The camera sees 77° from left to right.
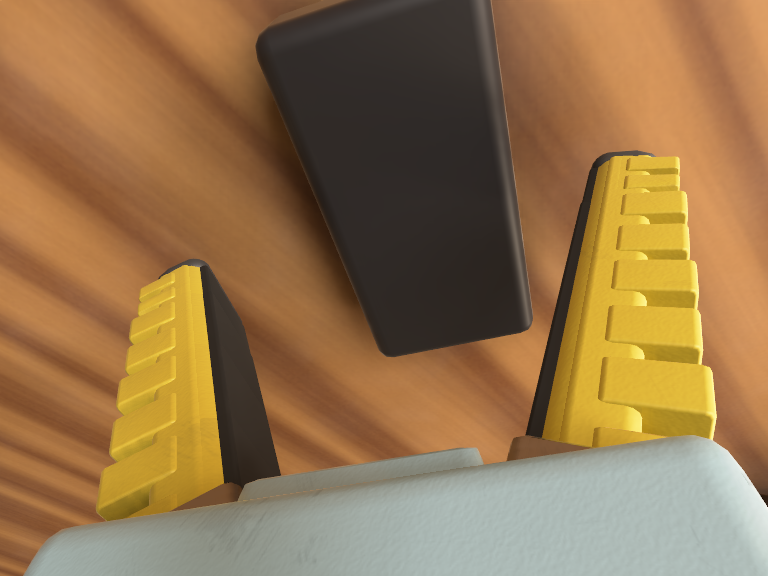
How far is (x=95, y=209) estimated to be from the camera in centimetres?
17.7

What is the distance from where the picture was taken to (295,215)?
0.178 metres

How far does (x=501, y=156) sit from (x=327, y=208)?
0.053 m

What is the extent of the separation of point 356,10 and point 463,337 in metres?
0.111

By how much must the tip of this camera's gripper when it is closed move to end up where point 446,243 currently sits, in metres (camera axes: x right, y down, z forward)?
(0.016, -0.004, 0.011)

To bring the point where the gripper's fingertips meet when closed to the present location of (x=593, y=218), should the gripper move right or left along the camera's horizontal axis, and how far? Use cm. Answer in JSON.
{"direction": "right", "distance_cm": 4.0}

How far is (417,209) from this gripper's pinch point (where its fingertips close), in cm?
1.5

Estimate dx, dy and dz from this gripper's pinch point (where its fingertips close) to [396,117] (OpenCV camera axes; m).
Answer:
(0.000, -0.035, -0.013)

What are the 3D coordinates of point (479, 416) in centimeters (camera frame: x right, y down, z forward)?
(5.0, 6.7, 25.0)

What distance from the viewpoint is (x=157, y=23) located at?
13.9cm

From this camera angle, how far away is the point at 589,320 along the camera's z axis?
3.02 inches

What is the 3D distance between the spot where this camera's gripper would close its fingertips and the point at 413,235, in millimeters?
13

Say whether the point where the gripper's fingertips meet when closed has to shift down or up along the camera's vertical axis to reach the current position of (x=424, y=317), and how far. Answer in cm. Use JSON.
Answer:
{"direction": "down", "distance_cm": 2.1}

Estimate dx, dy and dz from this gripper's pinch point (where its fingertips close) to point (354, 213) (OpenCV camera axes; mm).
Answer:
(-13, -12, 5)

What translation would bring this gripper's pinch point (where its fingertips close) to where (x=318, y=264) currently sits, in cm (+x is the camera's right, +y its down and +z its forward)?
(-3.0, 0.1, 5.1)

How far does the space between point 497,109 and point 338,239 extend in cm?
6.0

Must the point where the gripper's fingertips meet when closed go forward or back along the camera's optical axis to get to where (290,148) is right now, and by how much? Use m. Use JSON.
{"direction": "forward", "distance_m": 0.022}

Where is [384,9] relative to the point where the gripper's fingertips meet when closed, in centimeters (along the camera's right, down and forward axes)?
(-0.4, -5.5, -2.8)

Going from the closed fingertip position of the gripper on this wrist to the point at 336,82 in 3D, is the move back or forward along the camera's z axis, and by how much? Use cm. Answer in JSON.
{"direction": "back", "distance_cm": 1.8}

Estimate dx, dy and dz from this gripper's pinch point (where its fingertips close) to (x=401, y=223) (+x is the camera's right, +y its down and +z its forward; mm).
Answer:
(2, -9, 7)
